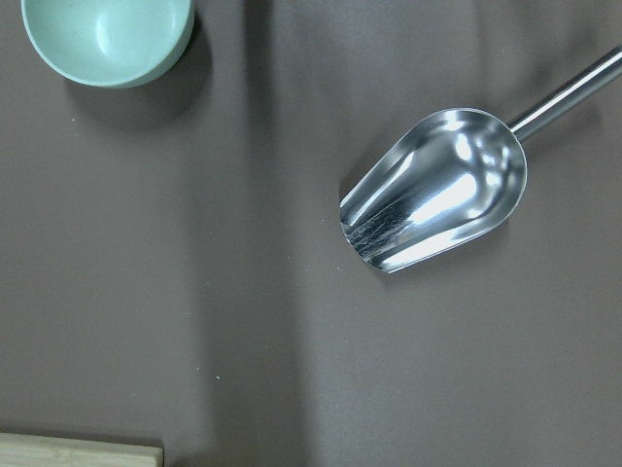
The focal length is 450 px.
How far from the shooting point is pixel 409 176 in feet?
1.148

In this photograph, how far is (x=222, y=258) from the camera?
1.276ft

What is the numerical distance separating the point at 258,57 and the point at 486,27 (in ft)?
0.628

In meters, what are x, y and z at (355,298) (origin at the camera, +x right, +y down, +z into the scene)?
(0.037, 0.056, 0.381)

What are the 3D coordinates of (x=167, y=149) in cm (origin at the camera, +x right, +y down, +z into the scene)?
(-12.5, -7.2, 39.1)

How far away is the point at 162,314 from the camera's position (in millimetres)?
394

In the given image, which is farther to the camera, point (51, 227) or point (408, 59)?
point (51, 227)

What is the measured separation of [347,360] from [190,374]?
0.138 meters

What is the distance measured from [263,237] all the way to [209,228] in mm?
49

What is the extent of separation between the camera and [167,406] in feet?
1.295

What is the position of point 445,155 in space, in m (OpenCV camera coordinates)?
(0.104, -0.059, 0.346)

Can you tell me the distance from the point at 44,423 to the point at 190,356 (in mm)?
151

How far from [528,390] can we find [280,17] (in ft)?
1.233

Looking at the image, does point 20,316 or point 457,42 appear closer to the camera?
point 457,42

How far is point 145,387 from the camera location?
396 mm

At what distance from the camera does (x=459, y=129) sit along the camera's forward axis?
0.342 m

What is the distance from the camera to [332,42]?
379mm

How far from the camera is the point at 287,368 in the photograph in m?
0.386

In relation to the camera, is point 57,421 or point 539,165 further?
point 57,421

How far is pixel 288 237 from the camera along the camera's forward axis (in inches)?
15.13

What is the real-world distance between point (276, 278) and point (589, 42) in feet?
1.057
